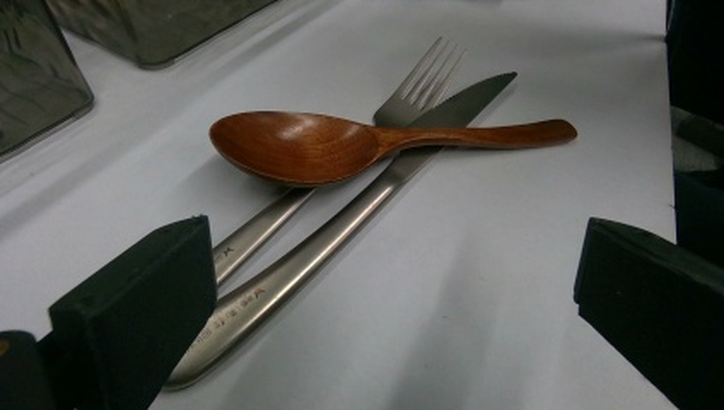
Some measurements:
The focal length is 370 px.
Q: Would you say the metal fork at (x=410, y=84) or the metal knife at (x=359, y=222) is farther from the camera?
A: The metal fork
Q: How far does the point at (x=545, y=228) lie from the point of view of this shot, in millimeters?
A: 160 mm
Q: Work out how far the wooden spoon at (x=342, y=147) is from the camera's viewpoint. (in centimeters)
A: 14.7 cm
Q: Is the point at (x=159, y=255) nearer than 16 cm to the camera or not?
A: Yes
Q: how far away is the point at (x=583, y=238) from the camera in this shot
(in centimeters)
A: 15.9 cm
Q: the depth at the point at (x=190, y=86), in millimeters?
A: 188 mm
